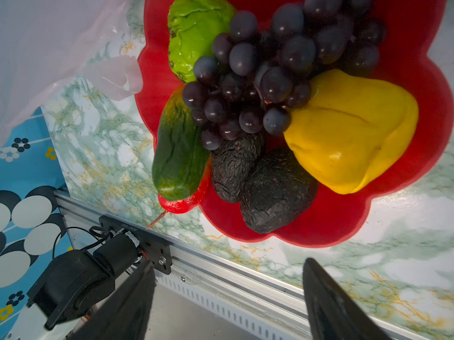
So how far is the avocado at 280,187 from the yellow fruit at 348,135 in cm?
7
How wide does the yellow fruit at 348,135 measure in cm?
6
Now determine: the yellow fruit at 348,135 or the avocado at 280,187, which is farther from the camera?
avocado
